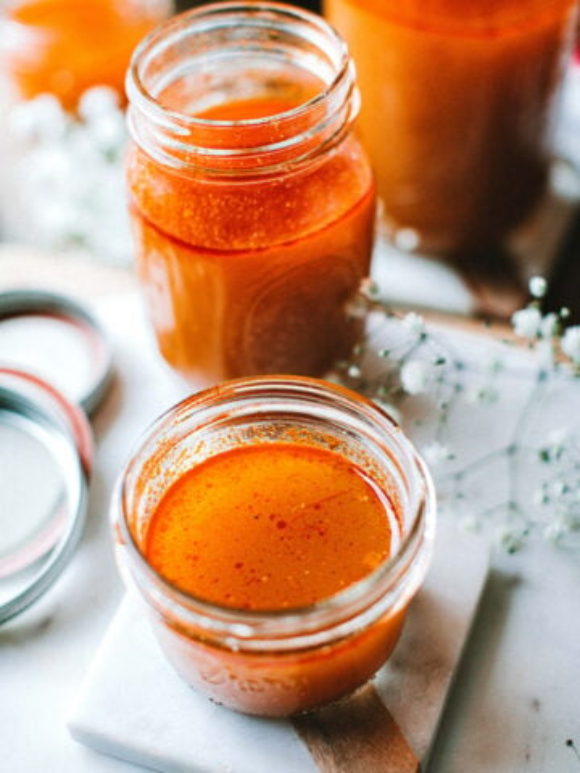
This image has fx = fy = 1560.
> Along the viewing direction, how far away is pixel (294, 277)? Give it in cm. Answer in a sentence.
Seen from the camera, pixel (294, 277) lies at a depth of 46.6 cm.
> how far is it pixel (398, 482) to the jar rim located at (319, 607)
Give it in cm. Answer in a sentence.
The segment joining pixel (398, 482) and the jar rim located at (319, 607) has a length of 5.9 cm.
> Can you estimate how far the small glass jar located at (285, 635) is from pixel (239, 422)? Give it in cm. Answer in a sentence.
The vector from pixel (239, 422) to the small glass jar located at (285, 635) has a length of 8.4 cm.
